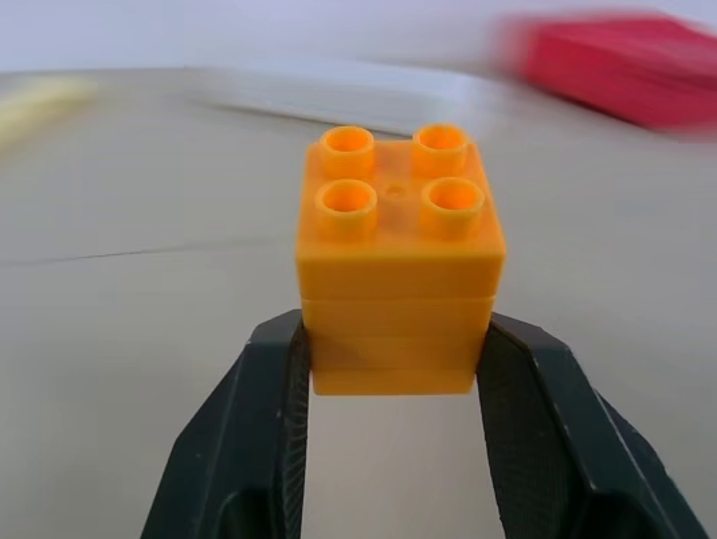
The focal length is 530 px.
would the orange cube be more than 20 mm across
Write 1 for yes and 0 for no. 1
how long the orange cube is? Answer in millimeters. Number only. 47
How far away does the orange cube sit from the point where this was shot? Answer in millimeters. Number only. 79
